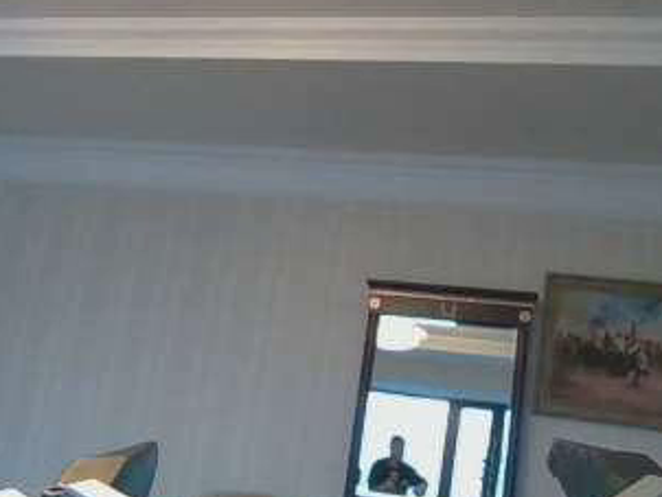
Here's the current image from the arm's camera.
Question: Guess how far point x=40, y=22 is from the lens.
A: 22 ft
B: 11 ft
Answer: B

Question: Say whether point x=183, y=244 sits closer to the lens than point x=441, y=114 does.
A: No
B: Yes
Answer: A

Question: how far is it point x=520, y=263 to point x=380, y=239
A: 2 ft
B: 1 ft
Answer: A

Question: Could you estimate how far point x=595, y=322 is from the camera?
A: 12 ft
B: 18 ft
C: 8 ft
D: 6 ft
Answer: A

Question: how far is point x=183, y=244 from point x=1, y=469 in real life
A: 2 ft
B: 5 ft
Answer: B

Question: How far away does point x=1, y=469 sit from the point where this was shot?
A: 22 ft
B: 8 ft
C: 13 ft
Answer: C

